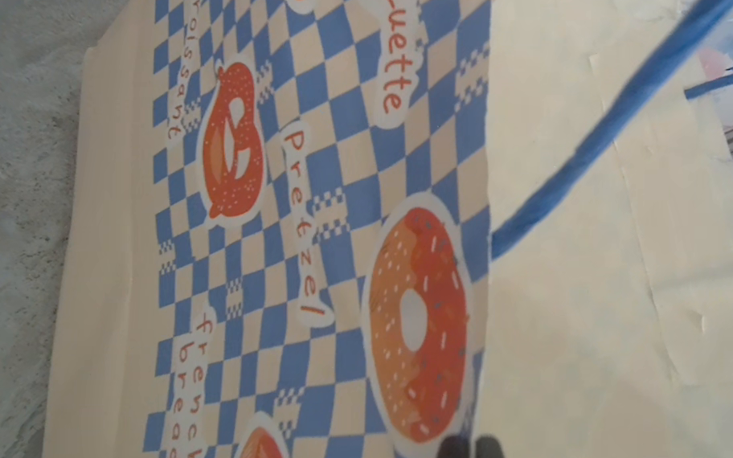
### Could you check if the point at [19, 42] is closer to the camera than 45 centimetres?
yes

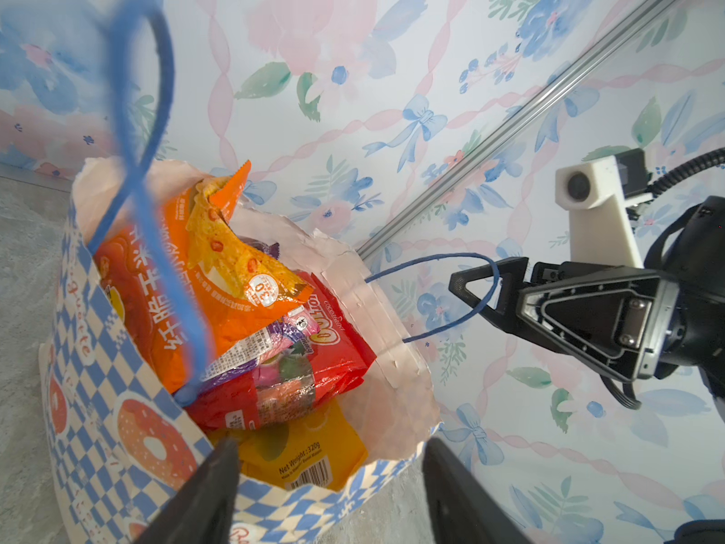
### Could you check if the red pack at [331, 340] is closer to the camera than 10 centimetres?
no

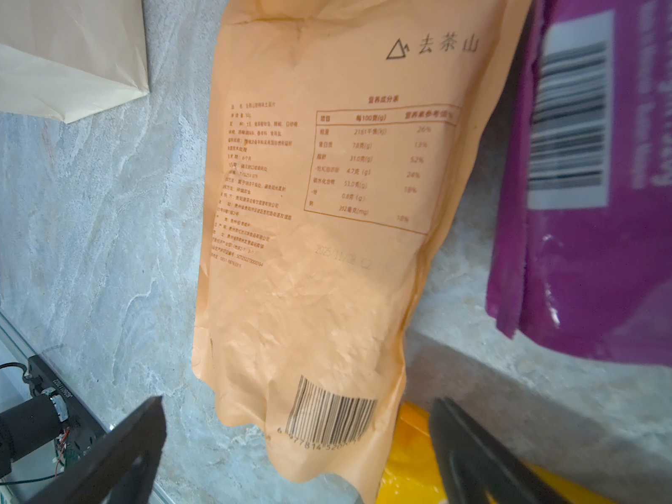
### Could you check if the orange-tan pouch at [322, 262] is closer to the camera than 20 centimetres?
yes

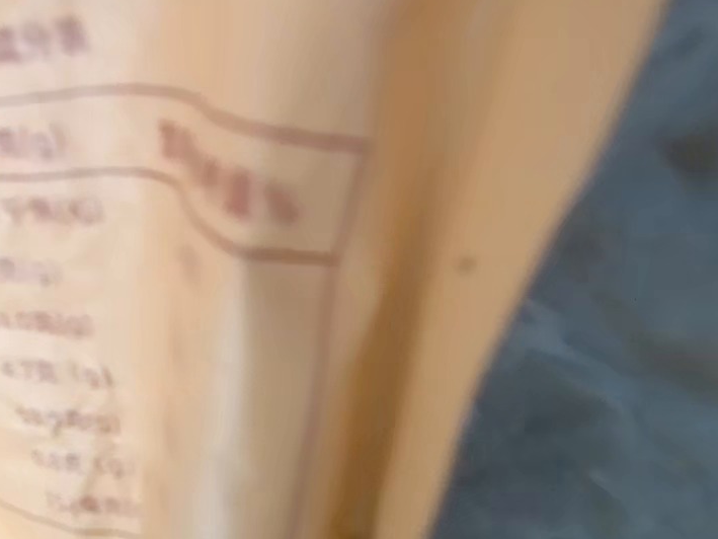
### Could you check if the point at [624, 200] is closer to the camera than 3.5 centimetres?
no

